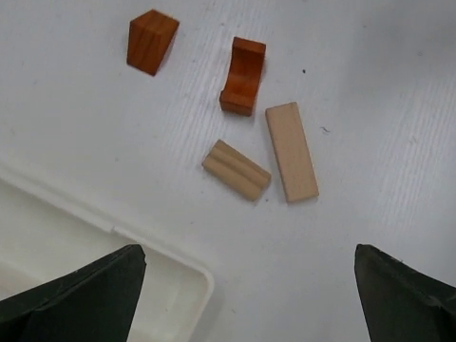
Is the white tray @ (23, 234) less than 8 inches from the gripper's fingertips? No.
